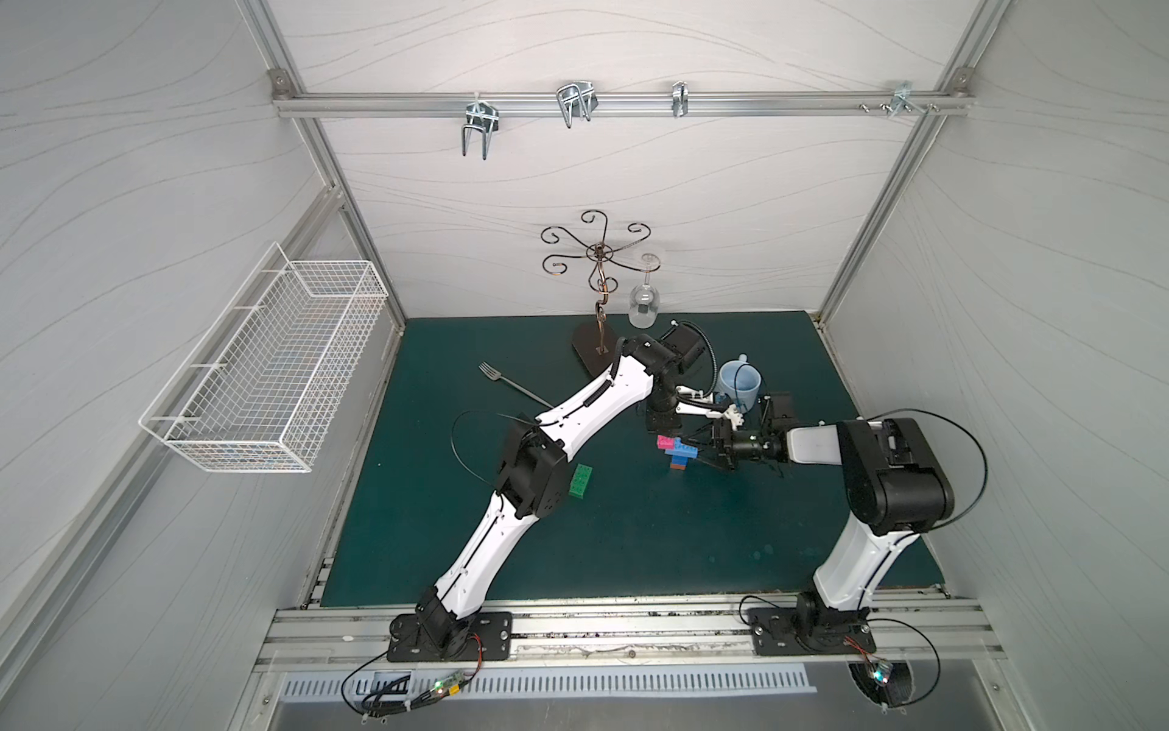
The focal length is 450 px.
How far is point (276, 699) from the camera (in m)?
0.70
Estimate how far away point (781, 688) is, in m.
0.71
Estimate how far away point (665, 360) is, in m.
0.67
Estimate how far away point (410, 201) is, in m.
1.01
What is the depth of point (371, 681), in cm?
71.8
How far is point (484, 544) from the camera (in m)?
0.62
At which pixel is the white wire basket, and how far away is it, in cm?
(265, 382), 69.9 cm
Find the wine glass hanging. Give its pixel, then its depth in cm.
(645, 304), 99.6 cm
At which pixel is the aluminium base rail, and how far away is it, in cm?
(912, 625), 68.1 cm
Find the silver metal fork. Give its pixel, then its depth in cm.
(490, 371), 113.3 cm
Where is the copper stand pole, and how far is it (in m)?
(600, 255), 0.916 m
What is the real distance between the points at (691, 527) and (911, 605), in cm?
40.1
